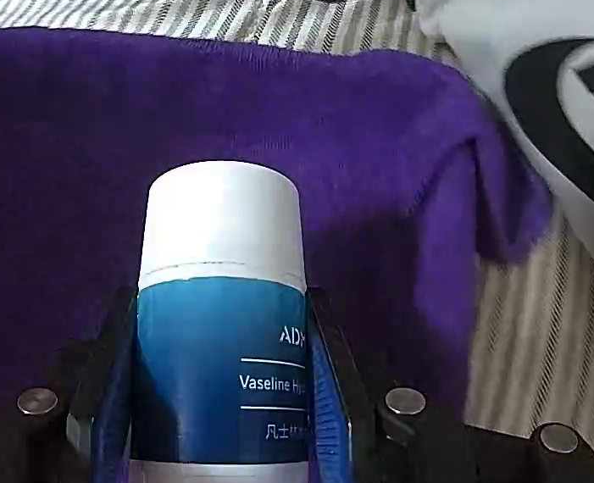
the surface at column 126, row 324 camera depth (inches): 4
the surface at column 297, row 68 vs the surface at column 246, row 380 nearer camera: surface at column 246, row 380
straight-line distance the surface at column 361, row 439 to the surface at column 555, row 395 (inches): 5
the surface at column 319, row 317 distance to camera (inches): 4
3D distance between the surface at column 126, row 324 and the surface at column 333, row 72 (inches): 4
the surface at column 361, row 439 compared to the surface at column 555, row 395, nearer: surface at column 361, row 439
camera-to-surface at column 333, row 72 distance (inches): 6
spatial distance the surface at column 297, row 68 to the surface at column 246, row 380 (inches): 4
